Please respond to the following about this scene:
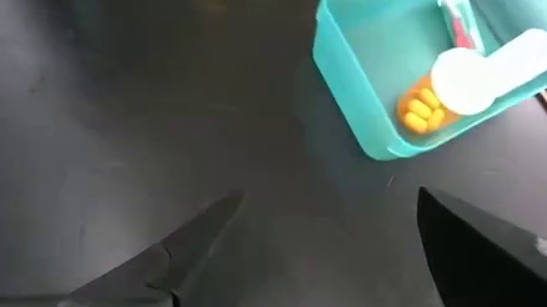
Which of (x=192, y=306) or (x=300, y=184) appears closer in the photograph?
(x=192, y=306)

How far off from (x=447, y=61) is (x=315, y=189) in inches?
4.80

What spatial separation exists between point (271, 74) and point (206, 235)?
0.781ft

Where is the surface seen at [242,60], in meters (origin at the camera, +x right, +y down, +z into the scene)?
(-0.022, -0.069, 0.303)

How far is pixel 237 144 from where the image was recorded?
28.6 centimetres

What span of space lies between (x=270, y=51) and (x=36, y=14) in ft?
0.535

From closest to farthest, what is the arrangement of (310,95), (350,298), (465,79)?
1. (465,79)
2. (350,298)
3. (310,95)

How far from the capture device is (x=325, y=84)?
12.13 inches

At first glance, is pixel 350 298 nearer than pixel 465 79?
No

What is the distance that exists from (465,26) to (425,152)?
113 mm

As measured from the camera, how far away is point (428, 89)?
265 millimetres

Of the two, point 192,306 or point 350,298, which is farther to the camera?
point 350,298

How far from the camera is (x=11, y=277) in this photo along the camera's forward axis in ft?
0.811

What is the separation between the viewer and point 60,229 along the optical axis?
0.844 feet

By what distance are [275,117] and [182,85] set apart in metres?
0.069

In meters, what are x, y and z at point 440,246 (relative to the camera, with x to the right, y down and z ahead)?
(0.038, 0.021, 0.091)

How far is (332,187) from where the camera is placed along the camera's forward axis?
0.945 ft

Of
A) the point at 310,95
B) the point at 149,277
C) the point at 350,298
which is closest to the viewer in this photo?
the point at 149,277

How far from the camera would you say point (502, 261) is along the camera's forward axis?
0.222 ft

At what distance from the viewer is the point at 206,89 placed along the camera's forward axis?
0.962 feet

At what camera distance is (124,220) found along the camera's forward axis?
0.865 feet

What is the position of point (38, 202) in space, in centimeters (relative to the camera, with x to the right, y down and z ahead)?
(-14.3, 3.0, 25.9)

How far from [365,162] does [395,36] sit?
4.45 inches
